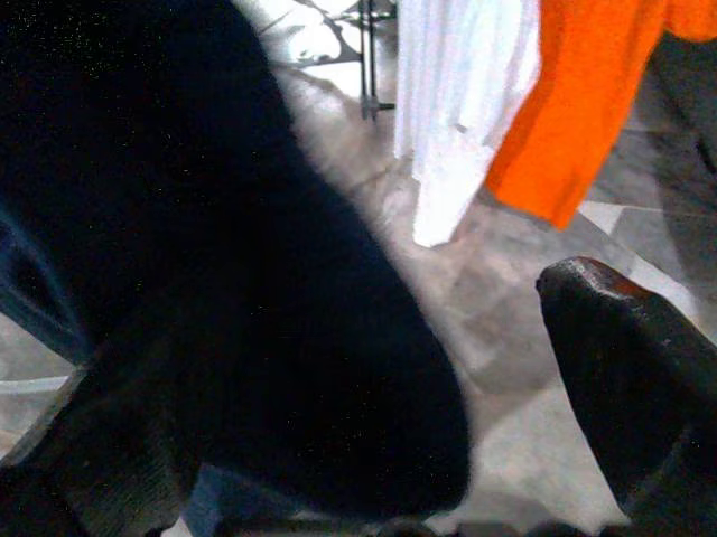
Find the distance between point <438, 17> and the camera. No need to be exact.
63 cm
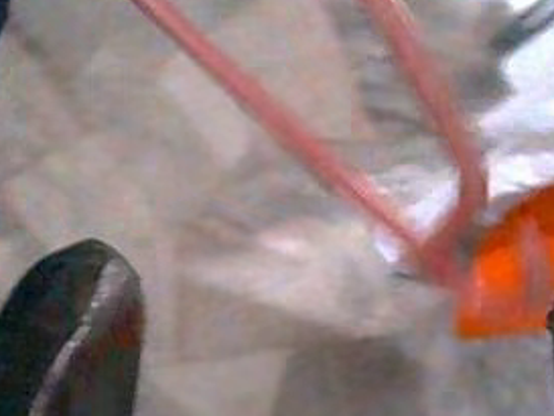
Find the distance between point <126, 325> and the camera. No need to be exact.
9 cm
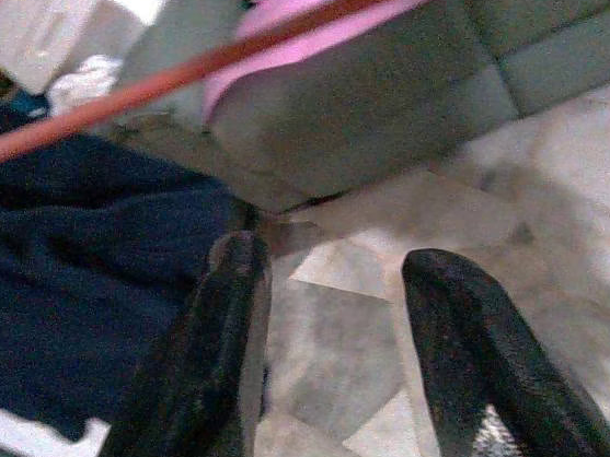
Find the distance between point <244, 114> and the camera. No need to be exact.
88 cm
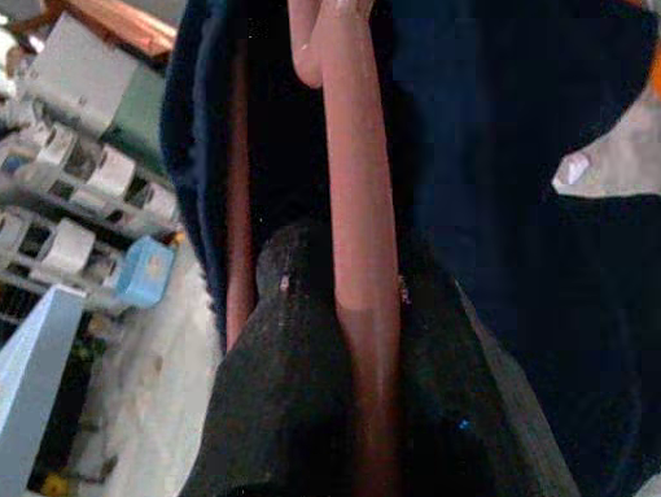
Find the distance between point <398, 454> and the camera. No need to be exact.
6 cm
